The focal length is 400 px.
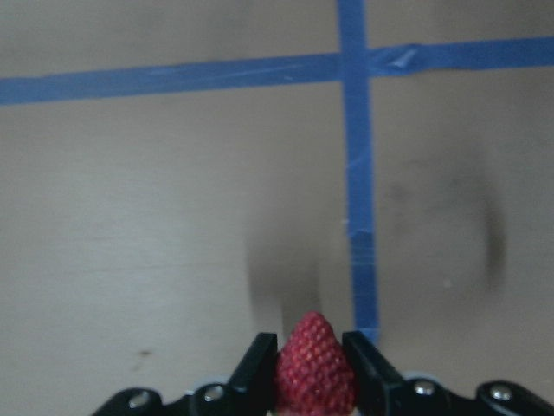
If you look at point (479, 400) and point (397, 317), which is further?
point (397, 317)

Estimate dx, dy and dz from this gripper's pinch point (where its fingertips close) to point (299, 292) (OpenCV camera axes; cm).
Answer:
(-0.3, -2.4, 0.1)

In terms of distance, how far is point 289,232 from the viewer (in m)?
0.158

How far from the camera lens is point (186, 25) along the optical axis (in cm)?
14.6

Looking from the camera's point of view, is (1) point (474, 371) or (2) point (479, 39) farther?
(1) point (474, 371)

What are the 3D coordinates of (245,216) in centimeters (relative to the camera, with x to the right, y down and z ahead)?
(-1.3, 0.3, 15.7)

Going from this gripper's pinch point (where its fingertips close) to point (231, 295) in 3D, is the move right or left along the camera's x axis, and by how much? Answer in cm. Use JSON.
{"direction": "left", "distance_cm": 3.1}

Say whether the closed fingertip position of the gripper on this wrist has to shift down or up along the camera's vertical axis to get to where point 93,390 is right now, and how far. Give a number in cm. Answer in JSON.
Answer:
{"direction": "down", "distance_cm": 2.0}

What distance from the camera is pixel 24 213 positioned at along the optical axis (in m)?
0.161

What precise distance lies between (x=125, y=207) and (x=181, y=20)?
0.074 metres

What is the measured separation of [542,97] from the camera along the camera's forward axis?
0.479 feet

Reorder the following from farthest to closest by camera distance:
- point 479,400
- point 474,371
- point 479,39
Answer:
point 474,371 → point 479,39 → point 479,400

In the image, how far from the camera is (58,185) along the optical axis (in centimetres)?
15.8

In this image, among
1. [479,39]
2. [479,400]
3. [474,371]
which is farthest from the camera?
[474,371]

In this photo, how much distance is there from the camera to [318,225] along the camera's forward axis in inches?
6.18

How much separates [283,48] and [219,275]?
0.090m

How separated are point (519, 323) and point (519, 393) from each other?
62 millimetres

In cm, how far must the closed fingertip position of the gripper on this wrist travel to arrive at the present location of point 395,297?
4.1

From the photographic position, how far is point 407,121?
0.149 m

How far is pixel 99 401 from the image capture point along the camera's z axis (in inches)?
6.83

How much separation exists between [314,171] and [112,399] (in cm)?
9.9

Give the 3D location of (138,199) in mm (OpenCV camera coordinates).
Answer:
(-55, -4, 158)

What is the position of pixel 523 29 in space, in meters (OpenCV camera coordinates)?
(0.087, -0.064, 0.142)

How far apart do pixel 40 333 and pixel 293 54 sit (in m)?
0.154

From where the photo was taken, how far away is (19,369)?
0.565ft

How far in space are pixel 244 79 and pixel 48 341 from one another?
0.135 metres

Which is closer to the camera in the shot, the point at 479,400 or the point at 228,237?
the point at 479,400
